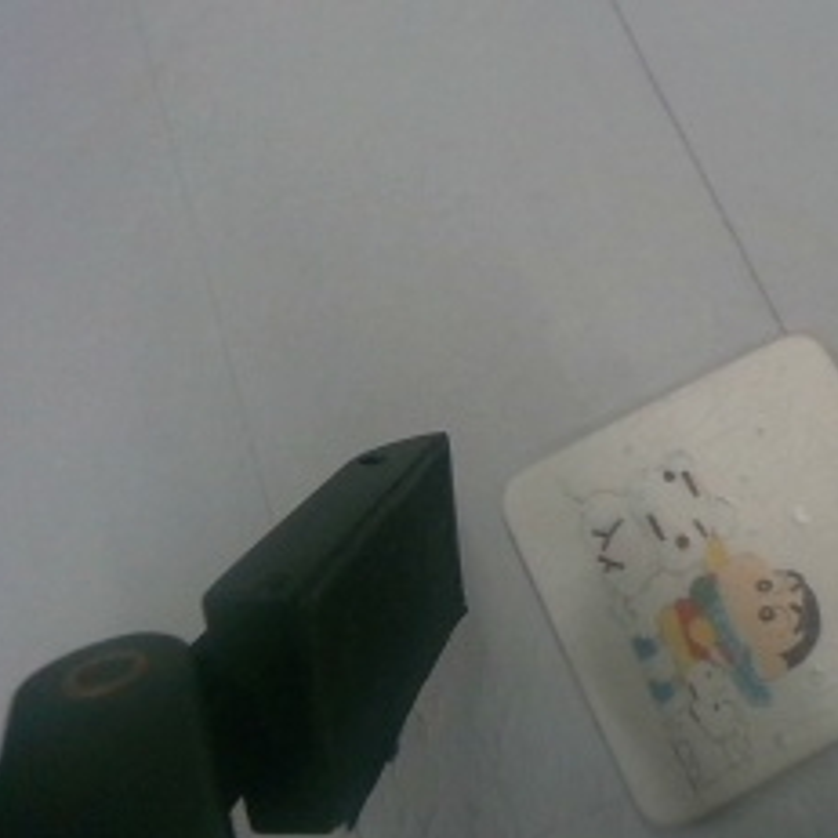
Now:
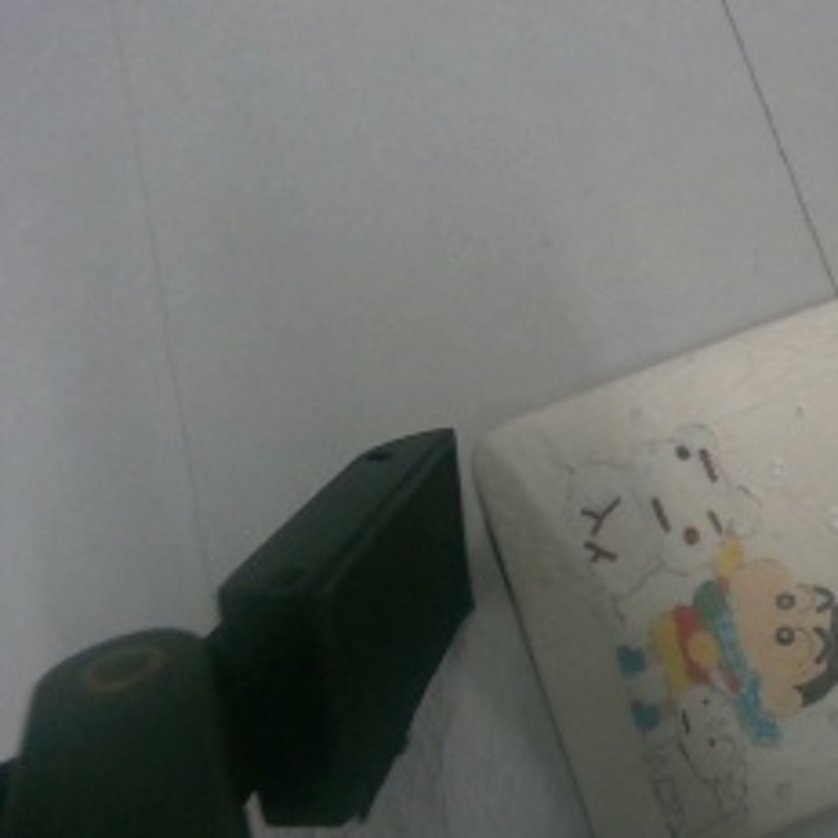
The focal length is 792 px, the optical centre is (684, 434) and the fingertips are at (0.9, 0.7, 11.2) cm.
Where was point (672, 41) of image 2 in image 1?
[629, 144]
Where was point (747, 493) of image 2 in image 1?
[725, 502]
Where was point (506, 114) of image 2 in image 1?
[500, 221]
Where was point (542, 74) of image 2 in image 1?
[526, 185]
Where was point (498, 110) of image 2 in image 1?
[494, 219]
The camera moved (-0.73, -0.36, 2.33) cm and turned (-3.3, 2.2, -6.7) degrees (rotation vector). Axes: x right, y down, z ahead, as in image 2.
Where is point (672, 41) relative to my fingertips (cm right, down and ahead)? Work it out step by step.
Match in image 1: (629, 144)
Lens distortion: small
Corrected for the turn = (629, 144) rotated by (3.3, -2.2, 6.7) degrees = (635, 84)
Disparity in y = 84 - 41 = 43 px
Pixels from centre = 84 - 434 = -350 px
Depth = (focal length * move down - pixels from centre * move ahead) / disparity = (792 * (-0.36) - (-350) * 2.33) / 43 = (-285.12 - (-815.5)) / 43 = 530.38 / 43 = 12.3 cm
Right of the camera = (x - centre x) * depth / focal length = (672 - 684) * 12.3 / 792 = -0.2 cm
Down from the camera = (y - centre y) * depth / focal length = (41 - 434) * 12.3 / 792 = -6.1 cm
From the fingertips = (right, down, depth) - fingertips = (-0.2, -6.1, 12.3) - (0.9, 0.7, 11.2) = (-1.1, -6.8, 1.1) cm
If I closed now, would that point be between the fingertips? no
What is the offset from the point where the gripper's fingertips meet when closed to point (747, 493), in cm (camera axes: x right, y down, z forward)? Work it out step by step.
Match in image 1: (725, 502)
Lens distortion: small
Corrected for the turn = (725, 502) rotated by (3.3, -2.2, 6.7) degrees = (689, 459)
Disparity in x = 689 - 747 = -58 px
Pixels from centre = 689 - 684 = 5 px
Depth = (focal length * move right - pixels from centre * move ahead) / disparity = (792 * (-0.73) - 5 * 2.33) / (-58) = (-578.16 - 11.65) / (-58) = -589.81 / (-58) = 10.2 cm
Right of the camera = (x - centre x) * depth / focal length = (747 - 684) * 10.2 / 792 = 0.8 cm
Down from the camera = (y - centre y) * depth / focal length = (493 - 434) * 10.2 / 792 = 0.8 cm
From the fingertips = (right, down, depth) - fingertips = (0.8, 0.8, 10.2) - (0.9, 0.7, 11.2) = (-0.1, 0.1, -1.0) cm
If I closed now, would that point be between the fingertips? yes
